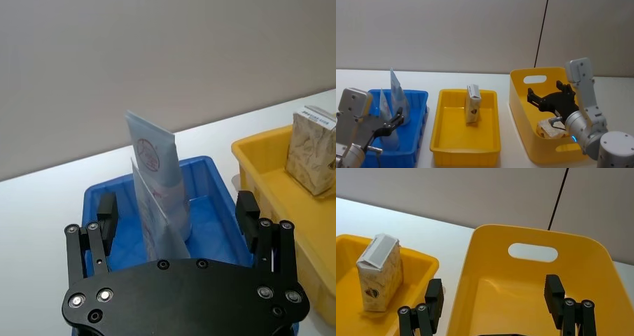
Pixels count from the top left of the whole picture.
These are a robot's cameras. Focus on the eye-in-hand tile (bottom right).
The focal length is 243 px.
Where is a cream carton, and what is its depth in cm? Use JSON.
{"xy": [380, 273], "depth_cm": 30.7}
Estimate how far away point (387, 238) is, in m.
0.336
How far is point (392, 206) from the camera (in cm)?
58.3
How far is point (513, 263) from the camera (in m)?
0.414
